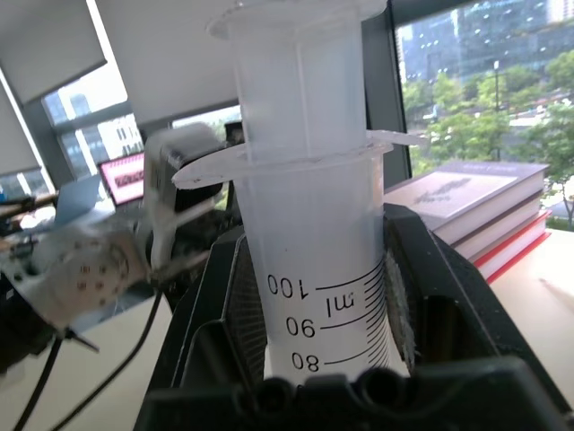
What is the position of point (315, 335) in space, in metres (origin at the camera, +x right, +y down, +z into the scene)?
(0.008, 0.028, 0.084)

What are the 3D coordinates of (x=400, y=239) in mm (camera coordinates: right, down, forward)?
(25, 5, 74)

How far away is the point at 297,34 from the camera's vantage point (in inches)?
2.56

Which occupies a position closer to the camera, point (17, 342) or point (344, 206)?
point (344, 206)

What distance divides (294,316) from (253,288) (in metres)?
0.012

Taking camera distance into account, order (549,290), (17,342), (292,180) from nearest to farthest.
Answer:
1. (292,180)
2. (17,342)
3. (549,290)

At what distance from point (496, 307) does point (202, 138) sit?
0.157m

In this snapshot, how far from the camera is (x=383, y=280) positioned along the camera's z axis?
0.086 metres

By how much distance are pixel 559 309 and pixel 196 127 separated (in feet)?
1.327

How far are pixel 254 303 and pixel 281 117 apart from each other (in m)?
0.042

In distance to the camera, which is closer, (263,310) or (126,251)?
(263,310)

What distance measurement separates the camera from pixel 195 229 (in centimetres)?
19.8

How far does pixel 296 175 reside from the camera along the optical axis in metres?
0.070

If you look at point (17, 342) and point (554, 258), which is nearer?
point (17, 342)

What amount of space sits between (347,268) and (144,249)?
19.9 cm

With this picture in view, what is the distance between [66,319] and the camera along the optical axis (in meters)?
0.241

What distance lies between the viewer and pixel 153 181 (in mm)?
187

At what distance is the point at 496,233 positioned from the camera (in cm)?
40.6

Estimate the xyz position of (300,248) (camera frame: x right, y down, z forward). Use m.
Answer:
(0.004, 0.007, 0.075)

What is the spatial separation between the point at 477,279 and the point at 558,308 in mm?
404

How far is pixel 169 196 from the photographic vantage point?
18.2cm

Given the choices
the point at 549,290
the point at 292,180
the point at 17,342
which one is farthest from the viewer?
the point at 549,290

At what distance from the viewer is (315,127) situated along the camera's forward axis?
70 millimetres
